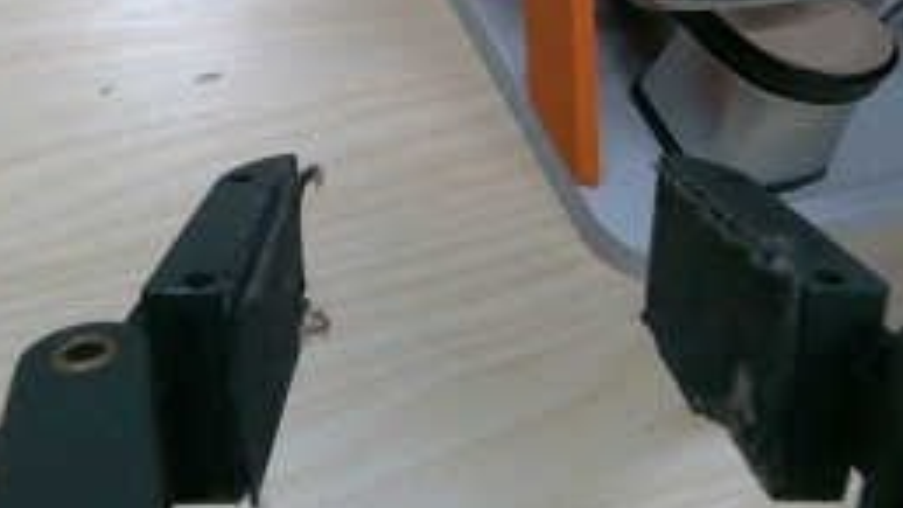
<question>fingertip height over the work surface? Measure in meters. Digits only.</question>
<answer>0.09</answer>
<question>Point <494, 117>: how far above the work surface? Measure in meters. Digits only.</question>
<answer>0.00</answer>
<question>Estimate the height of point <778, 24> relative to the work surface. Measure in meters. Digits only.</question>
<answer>0.06</answer>
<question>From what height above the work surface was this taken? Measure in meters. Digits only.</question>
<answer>0.18</answer>
